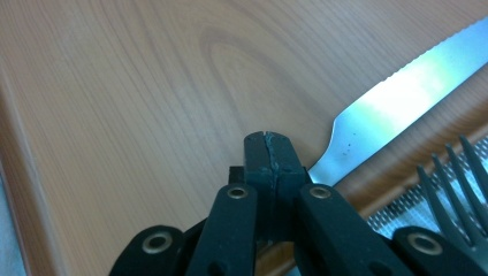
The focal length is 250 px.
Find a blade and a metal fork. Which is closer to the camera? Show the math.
Blade: at (387, 109), depth ≈ 10.1 cm
Metal fork: at (470, 242), depth ≈ 7.2 cm
Compare the depths: 7.2 < 10.1
Closer: metal fork
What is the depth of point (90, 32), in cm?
16.5
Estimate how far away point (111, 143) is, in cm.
13.9
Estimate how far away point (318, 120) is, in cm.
11.1
